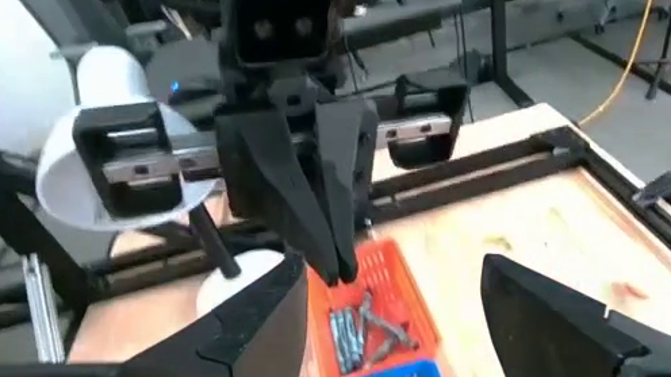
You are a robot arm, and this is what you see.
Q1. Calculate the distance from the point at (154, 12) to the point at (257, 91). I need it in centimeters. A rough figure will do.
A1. ~309 centimeters

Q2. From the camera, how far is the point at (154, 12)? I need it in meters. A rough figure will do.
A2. ~2.89 meters

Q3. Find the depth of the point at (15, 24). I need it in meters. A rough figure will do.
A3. ~2.61 meters

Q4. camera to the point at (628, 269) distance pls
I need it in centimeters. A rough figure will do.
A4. ~45 centimeters

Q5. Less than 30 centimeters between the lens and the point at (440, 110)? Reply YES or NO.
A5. YES

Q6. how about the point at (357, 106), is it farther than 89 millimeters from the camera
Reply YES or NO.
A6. YES

